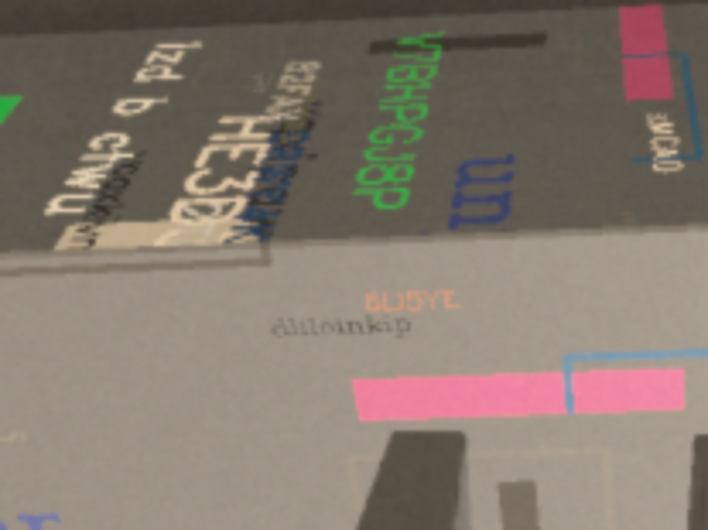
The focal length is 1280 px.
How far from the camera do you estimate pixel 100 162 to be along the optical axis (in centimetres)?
24.5

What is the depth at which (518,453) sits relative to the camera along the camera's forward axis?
229 mm

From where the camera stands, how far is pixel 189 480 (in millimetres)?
244

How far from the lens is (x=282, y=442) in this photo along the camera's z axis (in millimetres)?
235

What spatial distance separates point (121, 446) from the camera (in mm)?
241

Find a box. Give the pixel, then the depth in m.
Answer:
(422, 237), 0.208 m

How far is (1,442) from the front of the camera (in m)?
0.244

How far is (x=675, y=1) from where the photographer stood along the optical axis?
275 mm

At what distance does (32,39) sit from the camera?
0.302 metres
